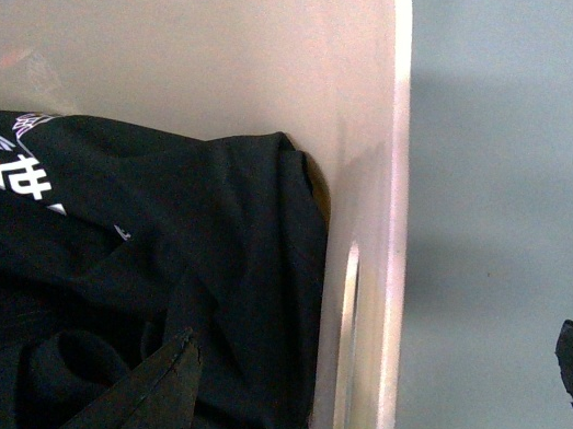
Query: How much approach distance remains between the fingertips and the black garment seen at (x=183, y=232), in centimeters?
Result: ~11.1 centimeters
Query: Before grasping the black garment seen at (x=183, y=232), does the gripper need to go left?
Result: yes
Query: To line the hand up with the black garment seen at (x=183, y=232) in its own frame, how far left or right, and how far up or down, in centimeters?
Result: left 8.1 centimeters / down 3.5 centimeters
